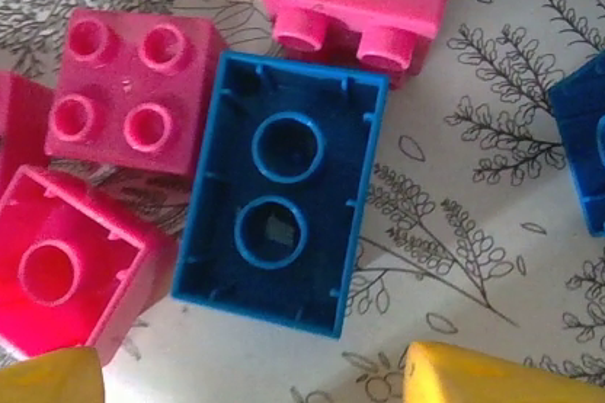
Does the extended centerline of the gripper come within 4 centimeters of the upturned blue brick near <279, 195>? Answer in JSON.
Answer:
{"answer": true}
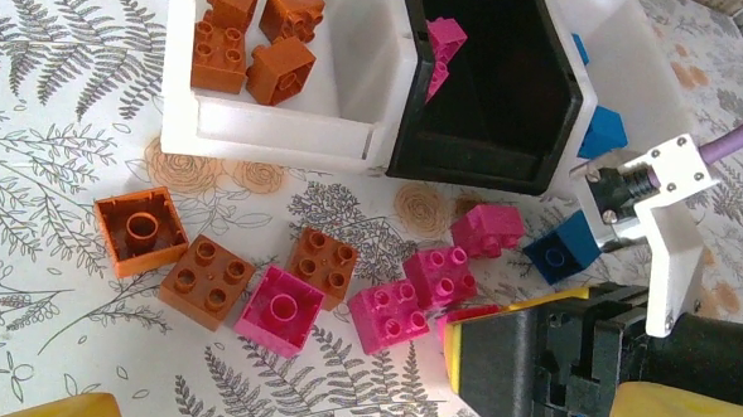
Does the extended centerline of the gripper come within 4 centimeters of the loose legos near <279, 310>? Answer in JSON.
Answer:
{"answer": false}
